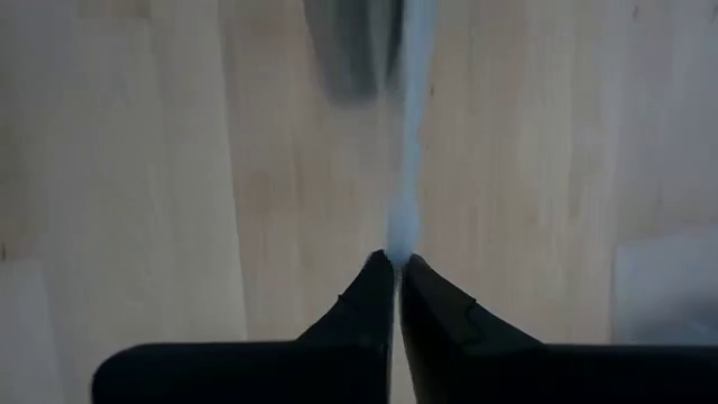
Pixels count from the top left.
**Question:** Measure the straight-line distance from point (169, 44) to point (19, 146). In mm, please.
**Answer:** 115 mm

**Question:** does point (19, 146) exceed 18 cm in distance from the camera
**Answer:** yes

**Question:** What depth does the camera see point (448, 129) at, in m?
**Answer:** 0.266 m

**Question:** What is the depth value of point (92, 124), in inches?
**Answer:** 9.2 in

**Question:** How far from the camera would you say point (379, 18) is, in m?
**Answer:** 0.250 m

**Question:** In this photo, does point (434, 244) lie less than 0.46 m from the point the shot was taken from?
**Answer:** yes

